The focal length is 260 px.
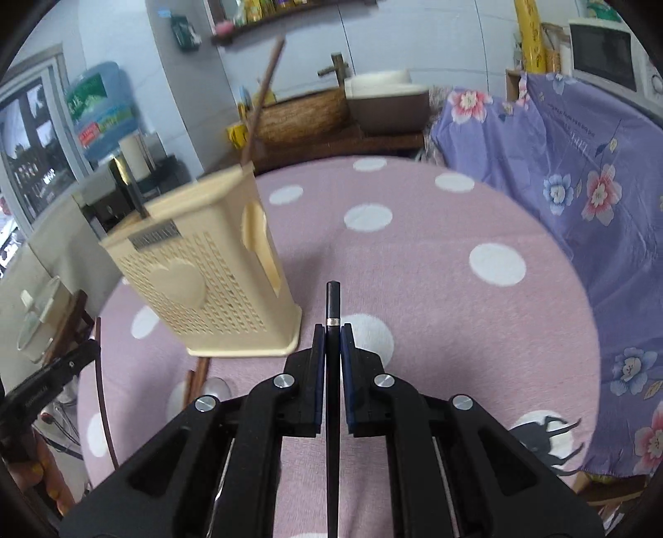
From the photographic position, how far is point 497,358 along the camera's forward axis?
176mm

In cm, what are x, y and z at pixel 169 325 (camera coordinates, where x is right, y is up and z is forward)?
(-16.2, -5.7, 21.2)

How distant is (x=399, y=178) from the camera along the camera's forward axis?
0.429 metres

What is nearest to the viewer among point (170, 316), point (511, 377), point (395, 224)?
point (511, 377)

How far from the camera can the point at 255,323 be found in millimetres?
198

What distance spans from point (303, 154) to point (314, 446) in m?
0.726

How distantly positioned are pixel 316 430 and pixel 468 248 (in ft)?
0.917

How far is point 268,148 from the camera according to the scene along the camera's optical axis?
80.5 centimetres

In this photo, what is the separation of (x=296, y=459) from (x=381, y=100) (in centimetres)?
70.3

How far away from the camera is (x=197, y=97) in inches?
29.76

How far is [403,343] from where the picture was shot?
0.213 m

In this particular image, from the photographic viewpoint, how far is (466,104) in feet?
1.702

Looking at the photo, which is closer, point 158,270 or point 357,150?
point 158,270

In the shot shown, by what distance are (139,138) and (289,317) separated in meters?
0.846

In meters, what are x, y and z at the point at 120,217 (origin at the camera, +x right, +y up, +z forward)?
(-0.842, 0.201, 0.741)

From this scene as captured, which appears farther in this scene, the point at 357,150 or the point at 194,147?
the point at 194,147

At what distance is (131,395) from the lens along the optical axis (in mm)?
216

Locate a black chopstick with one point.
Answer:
[332, 302]
